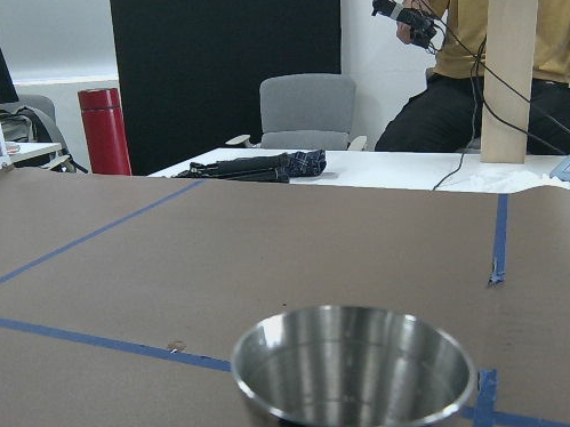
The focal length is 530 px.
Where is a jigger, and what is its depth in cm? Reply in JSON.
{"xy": [353, 391], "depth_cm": 22.8}
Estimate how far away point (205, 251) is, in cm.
50.3
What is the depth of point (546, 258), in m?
0.444
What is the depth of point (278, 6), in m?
2.386
